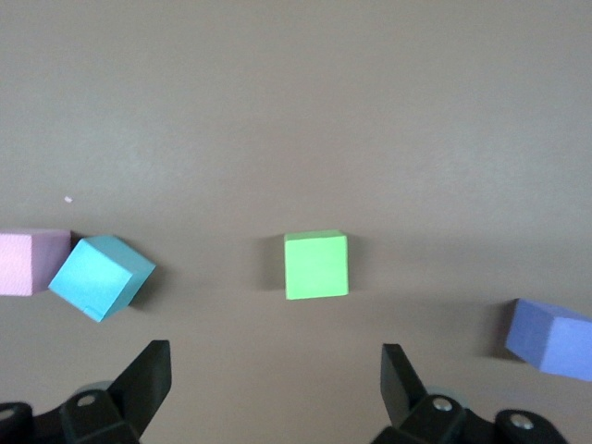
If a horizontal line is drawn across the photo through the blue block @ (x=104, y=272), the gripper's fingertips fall below it.
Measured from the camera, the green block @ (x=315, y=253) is 0.349 m away.
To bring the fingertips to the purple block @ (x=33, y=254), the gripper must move 0.247 m to the left, 0.018 m up and 0.182 m forward.
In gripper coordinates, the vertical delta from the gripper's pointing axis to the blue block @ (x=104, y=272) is 0.001 m up.
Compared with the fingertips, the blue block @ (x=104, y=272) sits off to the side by 0.180 m to the left.
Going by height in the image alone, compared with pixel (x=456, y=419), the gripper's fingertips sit higher.
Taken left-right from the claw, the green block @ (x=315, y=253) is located 0.026 m to the right.
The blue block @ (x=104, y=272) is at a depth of 0.347 m.
